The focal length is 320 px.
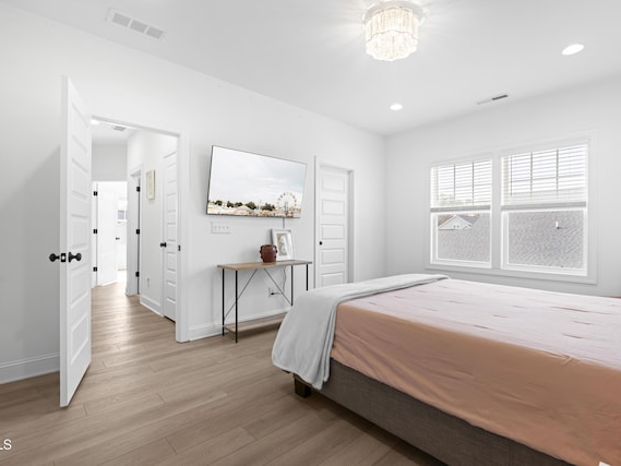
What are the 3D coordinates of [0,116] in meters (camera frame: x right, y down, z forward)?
(-2.31, -0.88, 2.49)

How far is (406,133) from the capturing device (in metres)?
5.25

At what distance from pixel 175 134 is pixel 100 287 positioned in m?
4.97

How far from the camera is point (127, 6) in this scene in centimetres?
244

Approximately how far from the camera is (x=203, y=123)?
3.50m

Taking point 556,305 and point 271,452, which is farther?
point 556,305

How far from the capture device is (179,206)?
132 inches

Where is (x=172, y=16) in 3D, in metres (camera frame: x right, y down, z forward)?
(-1.08, -1.70, 2.54)

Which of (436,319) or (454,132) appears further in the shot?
(454,132)

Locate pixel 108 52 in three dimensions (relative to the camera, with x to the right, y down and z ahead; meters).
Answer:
(-1.79, -1.60, 2.91)

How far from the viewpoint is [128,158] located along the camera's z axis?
19.0 feet

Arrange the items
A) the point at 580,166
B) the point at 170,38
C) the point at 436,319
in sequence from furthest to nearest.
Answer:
the point at 580,166 > the point at 170,38 > the point at 436,319

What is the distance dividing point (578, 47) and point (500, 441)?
3.38 m

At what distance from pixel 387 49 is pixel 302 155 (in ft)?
7.09

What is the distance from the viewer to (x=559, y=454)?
42.2 inches

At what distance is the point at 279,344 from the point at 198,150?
90.3 inches

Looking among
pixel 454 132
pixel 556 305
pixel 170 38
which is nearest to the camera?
pixel 556 305

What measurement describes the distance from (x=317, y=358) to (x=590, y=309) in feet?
5.71

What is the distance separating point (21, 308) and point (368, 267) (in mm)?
4230

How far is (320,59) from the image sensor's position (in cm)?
309

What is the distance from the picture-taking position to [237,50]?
9.82 feet

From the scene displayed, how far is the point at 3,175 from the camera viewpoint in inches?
98.8
